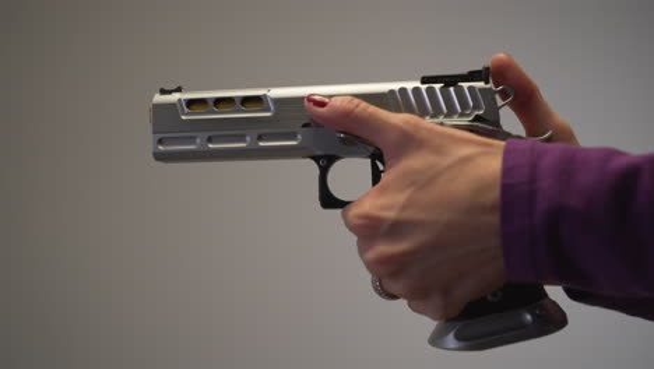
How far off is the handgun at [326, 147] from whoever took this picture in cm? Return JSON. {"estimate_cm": 37.0}
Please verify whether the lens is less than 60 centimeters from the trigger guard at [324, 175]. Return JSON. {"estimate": true}
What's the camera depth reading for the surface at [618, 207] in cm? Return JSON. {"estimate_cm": 24.5}
